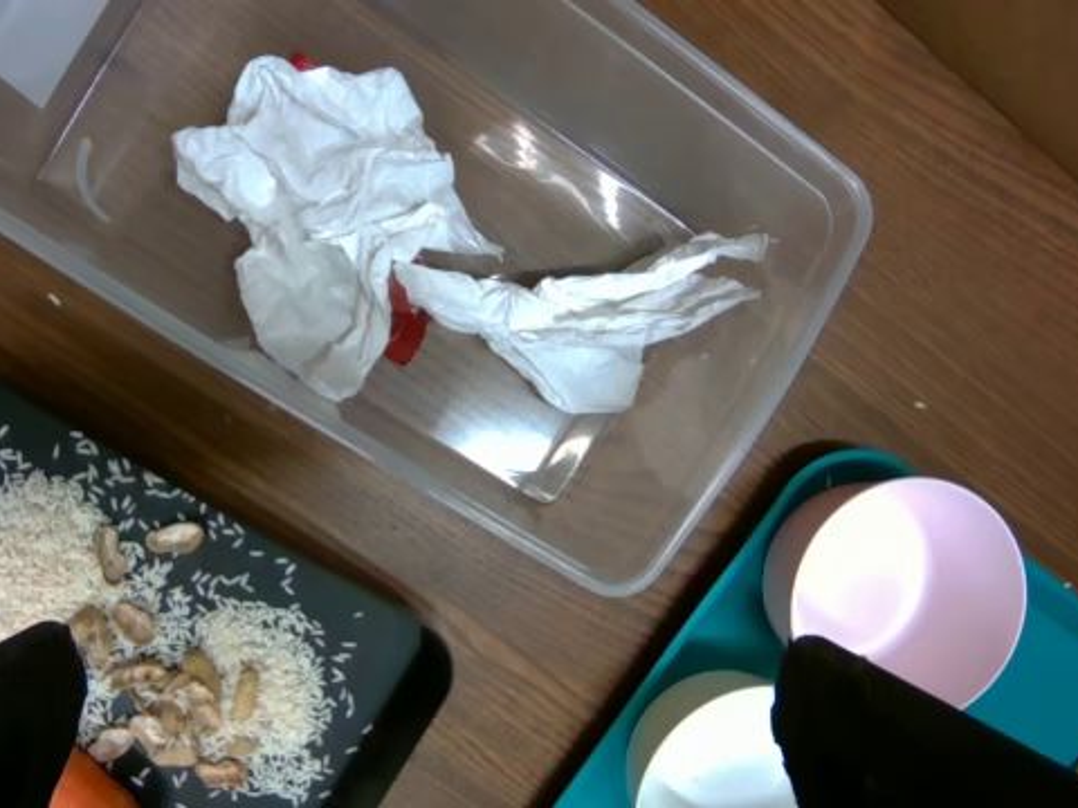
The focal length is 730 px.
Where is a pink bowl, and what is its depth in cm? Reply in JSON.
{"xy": [894, 580], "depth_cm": 38.2}
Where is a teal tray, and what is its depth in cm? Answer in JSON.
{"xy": [1065, 696], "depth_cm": 40.9}
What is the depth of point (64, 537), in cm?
33.5
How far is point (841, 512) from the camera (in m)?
0.341
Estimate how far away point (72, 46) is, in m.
0.301
